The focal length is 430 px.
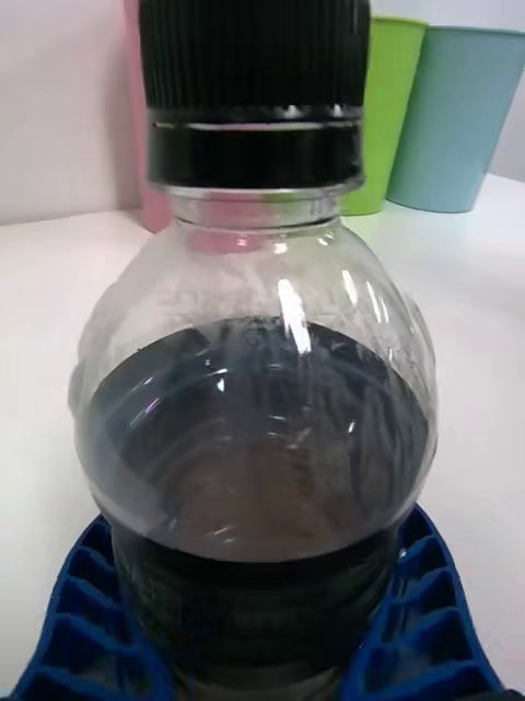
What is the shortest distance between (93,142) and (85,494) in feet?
1.468

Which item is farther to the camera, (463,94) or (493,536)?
(463,94)

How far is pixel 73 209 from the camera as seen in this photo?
52.4 centimetres

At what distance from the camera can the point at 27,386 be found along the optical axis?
0.261 metres

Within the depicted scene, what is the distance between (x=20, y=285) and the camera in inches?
14.68

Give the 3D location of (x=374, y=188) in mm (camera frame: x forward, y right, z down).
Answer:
(595, 158, -227)

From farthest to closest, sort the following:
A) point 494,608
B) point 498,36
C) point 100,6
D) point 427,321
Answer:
1. point 498,36
2. point 100,6
3. point 427,321
4. point 494,608

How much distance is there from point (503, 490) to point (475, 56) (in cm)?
55.7

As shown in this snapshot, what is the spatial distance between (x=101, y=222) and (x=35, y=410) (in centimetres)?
33.3

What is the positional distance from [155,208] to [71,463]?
339 mm

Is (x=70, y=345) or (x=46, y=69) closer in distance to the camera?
(x=70, y=345)

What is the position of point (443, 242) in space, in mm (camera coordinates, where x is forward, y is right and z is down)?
(532, 227, -137)

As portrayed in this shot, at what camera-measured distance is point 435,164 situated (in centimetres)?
60.5

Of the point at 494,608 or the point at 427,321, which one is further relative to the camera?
the point at 427,321

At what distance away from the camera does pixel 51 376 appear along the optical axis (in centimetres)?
27.1

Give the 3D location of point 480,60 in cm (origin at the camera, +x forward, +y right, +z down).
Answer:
(53.0, 27.4, -36.3)

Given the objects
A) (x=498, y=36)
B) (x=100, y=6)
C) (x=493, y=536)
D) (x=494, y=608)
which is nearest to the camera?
(x=494, y=608)

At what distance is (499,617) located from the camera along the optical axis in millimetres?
165

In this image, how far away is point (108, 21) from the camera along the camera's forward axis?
44.9cm

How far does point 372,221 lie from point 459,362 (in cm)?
33.6

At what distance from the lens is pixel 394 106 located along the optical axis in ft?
1.749

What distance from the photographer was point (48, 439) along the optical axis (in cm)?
22.6

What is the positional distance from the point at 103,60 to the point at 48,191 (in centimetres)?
15.4
